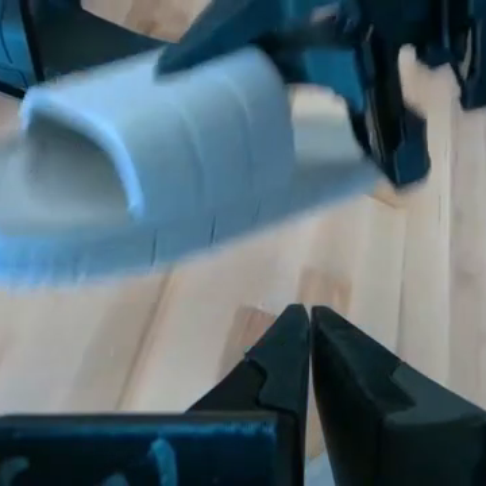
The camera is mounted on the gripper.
1. If the light grey slide at pixel x=147, y=143 were moved to the opposite side of the gripper, would it then be to the left of the gripper from the camera's view?
(a) no
(b) yes
(a)
2. To tap the black slide at pixel x=15, y=45 on the edge farthest from the gripper, which edge should the gripper aim for, left or right as seen by the camera?
(a) left
(b) right
(a)
3. Suppose the image were accidentally flipped top-to-bottom. On which side of centre would the light grey slide at pixel x=147, y=143 then be, right or left?
(a) left
(b) right
(a)
